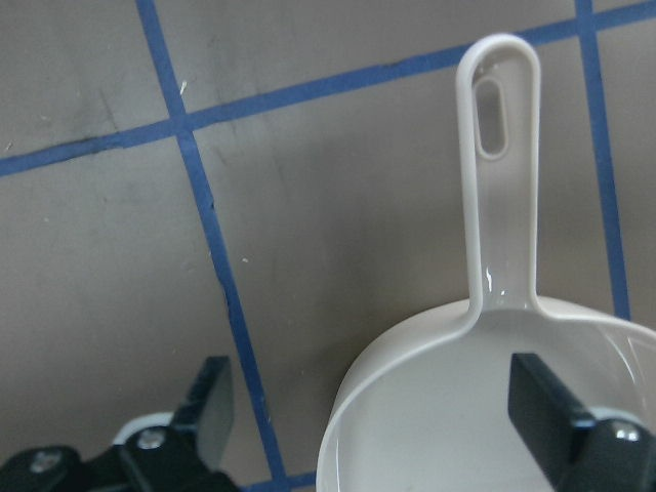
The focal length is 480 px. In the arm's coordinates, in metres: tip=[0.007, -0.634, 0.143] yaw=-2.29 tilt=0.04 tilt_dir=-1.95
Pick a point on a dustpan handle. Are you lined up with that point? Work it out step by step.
Dustpan handle: at (497, 79)
Going straight down, the gripper lands at: (351, 264)
Error right in the picture ~ 0.084 m
Error up in the picture ~ 0.107 m
Picture right, in the arm's axes = (cos(yaw), sin(yaw)) = (cos(-2.29), sin(-2.29)) = (-0.659, -0.752)
Picture up, in the arm's axes = (-sin(yaw), cos(yaw)) = (0.752, -0.659)
Move = error right * picture right + error up * picture up = 0.084 * (-0.659, -0.752) + 0.107 * (0.752, -0.659) = (0.025, -0.134) m
Target = tip + move = (0.007, -0.634) + (0.025, -0.134) = (0.032, -0.768) m
Distance to move = sqrt(0.025**2 + (-0.134)**2) = 0.136 m
Lined up (within 0.02 m)? 0.136 >= 0.02, so no
